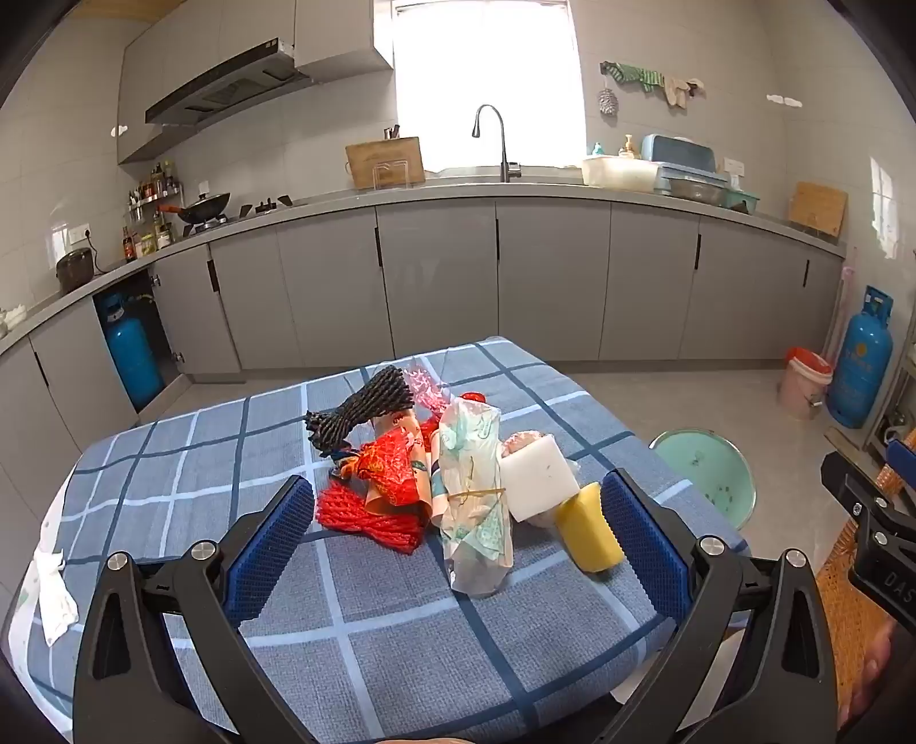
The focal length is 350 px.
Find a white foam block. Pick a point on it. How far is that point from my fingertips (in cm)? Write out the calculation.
Where the fingertips would meet: pixel (453, 468), depth ~ 13.1 cm
White foam block: pixel (539, 473), depth ~ 26.0 cm
Ahead = object depth - fingertip depth = 26.0 - 13.1 = 12.9 cm
Right of the fingertips ~ 6.6 cm
Down from the fingertips ~ 4.0 cm
Straight-line distance = sqrt(ahead**2 + right**2 + down**2) = sqrt(12.9**2 + 6.6**2 + 4.0**2) = 15.0 cm
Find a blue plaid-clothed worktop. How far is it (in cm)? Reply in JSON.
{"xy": [401, 630], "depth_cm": 22.3}
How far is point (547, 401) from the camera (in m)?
0.479
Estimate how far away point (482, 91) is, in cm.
131.0
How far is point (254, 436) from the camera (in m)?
0.439
